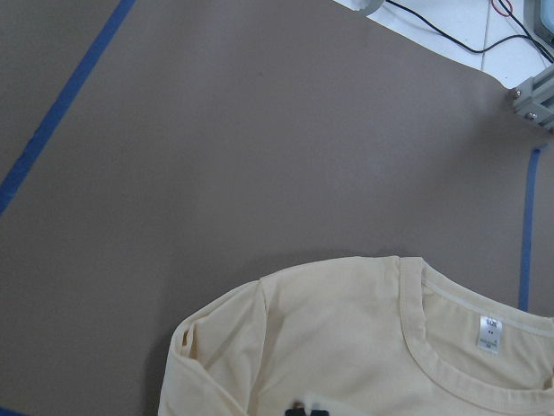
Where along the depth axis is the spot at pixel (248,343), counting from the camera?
Approx. 276 mm
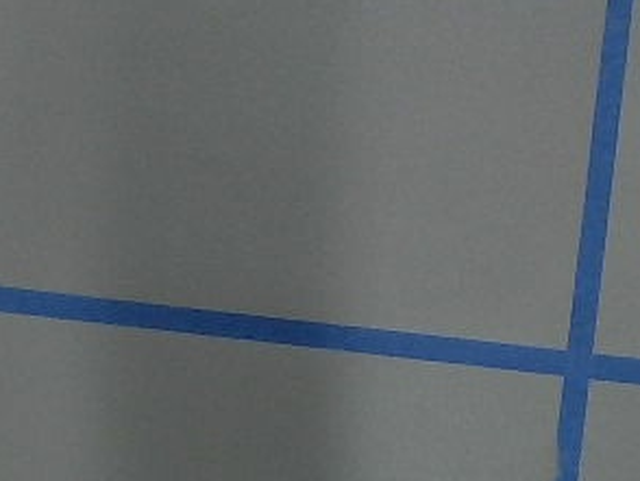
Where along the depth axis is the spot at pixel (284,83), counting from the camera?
Approx. 388 mm
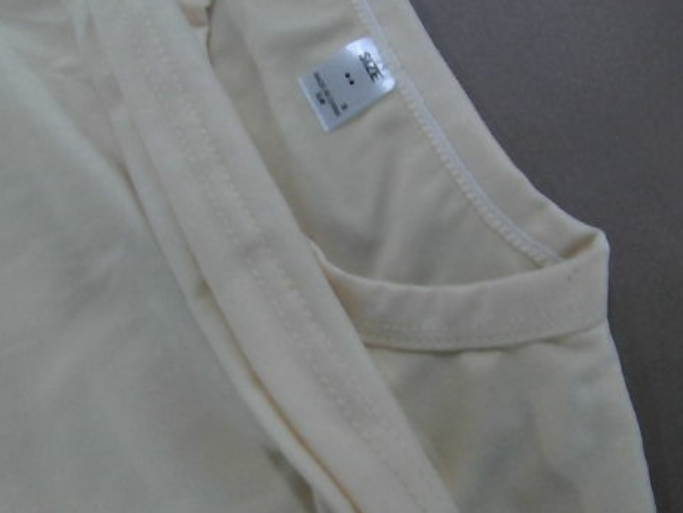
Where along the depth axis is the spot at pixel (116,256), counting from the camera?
Approx. 217 mm
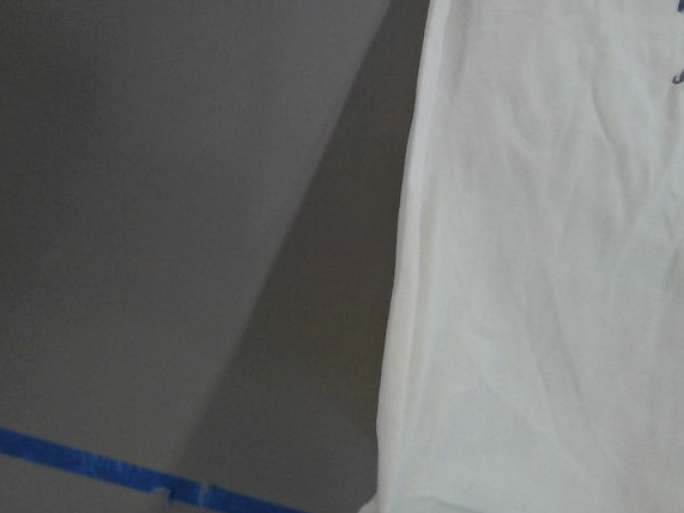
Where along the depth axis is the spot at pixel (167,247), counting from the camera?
Approx. 238 mm
